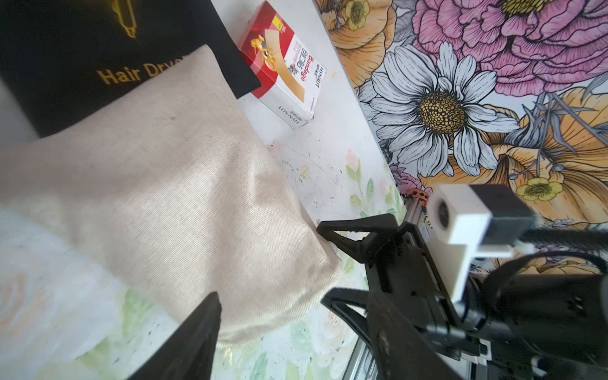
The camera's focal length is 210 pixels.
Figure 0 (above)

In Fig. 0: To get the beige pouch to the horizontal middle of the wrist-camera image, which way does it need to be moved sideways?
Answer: right
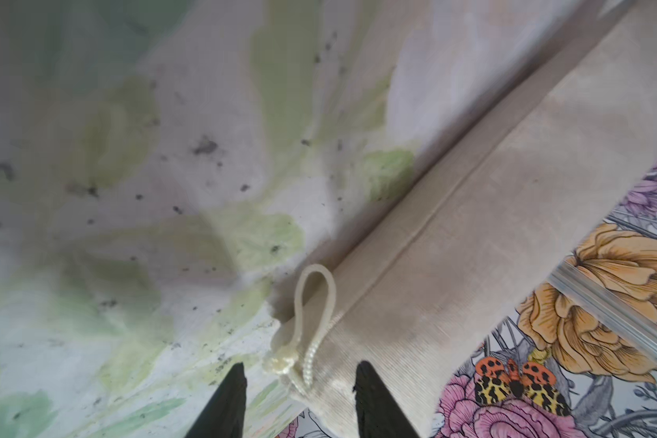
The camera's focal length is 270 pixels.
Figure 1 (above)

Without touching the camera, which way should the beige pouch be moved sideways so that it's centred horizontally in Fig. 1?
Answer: left
